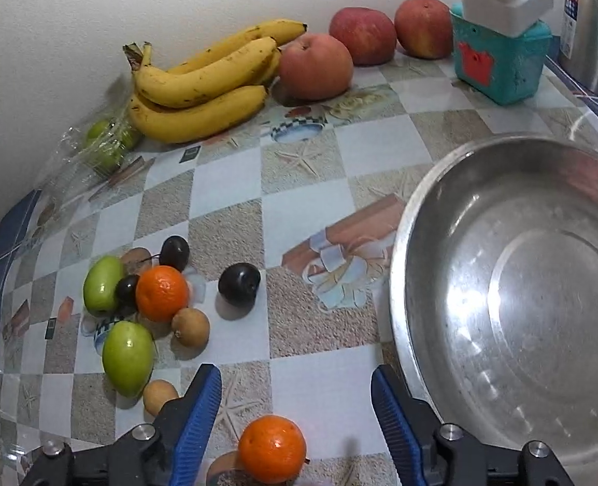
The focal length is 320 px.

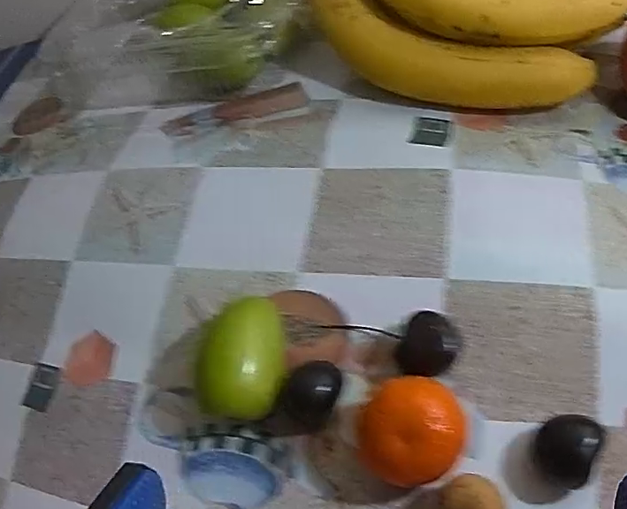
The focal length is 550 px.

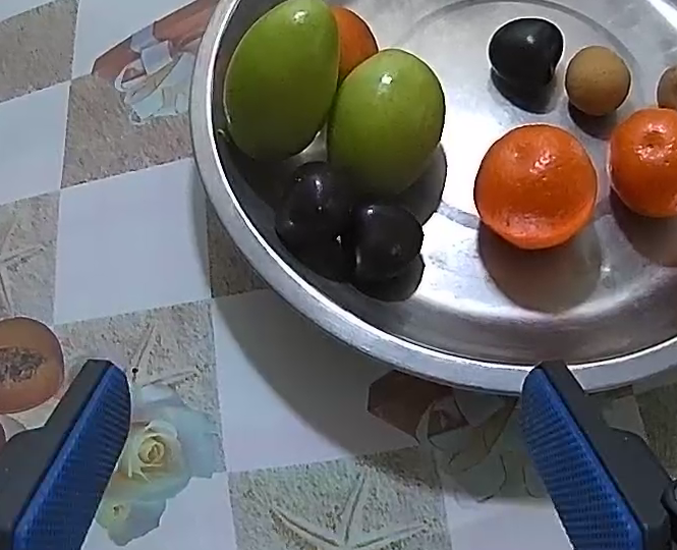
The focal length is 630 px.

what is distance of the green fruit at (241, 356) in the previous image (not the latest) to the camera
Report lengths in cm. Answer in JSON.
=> {"estimate_cm": 20.2}
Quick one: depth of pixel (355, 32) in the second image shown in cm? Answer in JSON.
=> {"estimate_cm": 28.9}
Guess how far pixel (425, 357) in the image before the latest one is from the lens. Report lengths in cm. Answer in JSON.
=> {"estimate_cm": 20.2}
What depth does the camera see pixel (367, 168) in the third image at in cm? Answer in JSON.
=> {"estimate_cm": 20.0}
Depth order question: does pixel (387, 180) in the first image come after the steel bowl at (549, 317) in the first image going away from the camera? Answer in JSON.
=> {"estimate": true}
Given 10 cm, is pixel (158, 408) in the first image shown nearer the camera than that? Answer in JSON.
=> {"estimate": false}
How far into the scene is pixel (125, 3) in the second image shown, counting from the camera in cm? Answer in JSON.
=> {"estimate_cm": 39.3}
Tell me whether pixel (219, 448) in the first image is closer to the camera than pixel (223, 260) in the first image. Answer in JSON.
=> {"estimate": true}
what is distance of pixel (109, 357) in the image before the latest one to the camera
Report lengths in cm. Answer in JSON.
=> {"estimate_cm": 25.0}
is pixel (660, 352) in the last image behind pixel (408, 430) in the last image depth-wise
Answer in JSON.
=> {"estimate": false}
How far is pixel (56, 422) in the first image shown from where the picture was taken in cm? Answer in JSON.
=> {"estimate_cm": 19.9}
